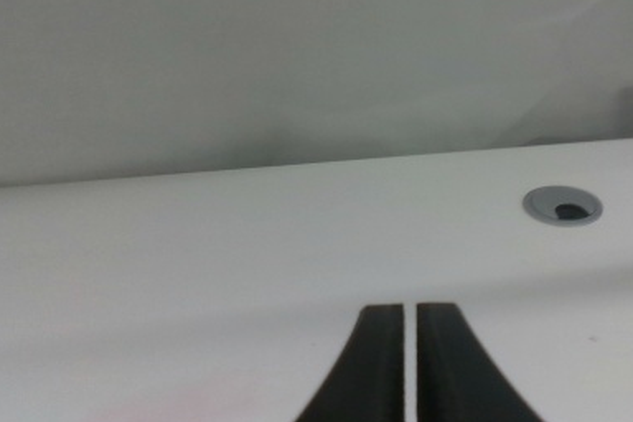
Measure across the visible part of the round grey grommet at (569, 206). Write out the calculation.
Actual span ≈ 5.6 cm
Endpoints: (525, 206), (600, 206)
Span in the image = 600 - 525 = 75 px
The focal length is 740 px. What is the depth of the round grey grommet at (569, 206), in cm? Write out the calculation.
Depth = focal length * actual span / span in the image = 740 * 5.6 / 75 = 55.3 cm
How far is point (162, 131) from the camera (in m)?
0.605
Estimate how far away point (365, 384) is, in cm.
8.9
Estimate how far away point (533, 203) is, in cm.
55.6
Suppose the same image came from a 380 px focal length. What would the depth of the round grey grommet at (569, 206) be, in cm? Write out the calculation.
Depth = focal length * actual span / span in the image = 380 * 5.6 / 75 = 28.4 cm
